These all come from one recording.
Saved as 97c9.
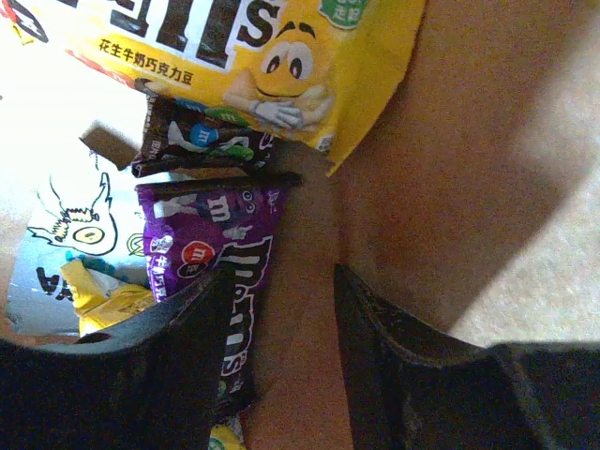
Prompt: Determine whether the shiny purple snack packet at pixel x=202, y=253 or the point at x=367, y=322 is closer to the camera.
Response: point at x=367, y=322

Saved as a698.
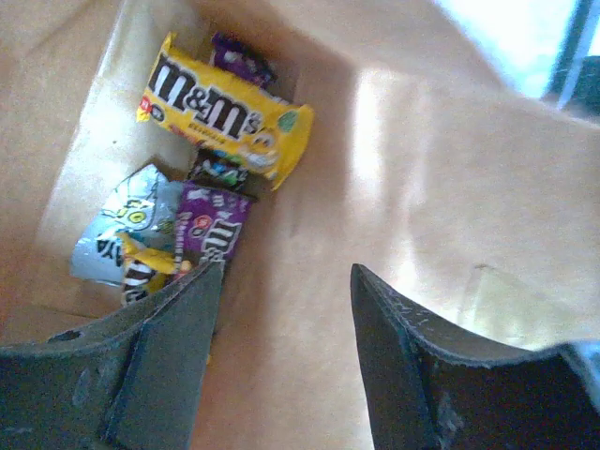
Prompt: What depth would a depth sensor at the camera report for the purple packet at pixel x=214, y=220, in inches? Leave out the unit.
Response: 10.8

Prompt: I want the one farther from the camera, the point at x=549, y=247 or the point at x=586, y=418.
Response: point at x=549, y=247

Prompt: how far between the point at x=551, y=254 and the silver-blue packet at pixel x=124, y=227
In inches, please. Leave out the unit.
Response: 12.8

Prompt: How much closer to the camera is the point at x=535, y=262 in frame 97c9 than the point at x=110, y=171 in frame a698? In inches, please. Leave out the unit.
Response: 6.9

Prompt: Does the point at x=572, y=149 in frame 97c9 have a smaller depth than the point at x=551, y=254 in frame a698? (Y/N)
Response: Y

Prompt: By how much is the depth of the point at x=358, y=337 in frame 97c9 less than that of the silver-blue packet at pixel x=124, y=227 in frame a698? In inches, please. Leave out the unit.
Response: 7.4

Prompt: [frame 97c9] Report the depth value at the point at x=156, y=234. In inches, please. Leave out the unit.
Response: 4.8

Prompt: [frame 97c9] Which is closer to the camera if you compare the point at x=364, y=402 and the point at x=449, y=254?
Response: point at x=364, y=402

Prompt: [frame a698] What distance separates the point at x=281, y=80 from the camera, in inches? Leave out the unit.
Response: 11.6

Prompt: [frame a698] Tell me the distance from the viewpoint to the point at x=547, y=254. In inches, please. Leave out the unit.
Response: 10.9

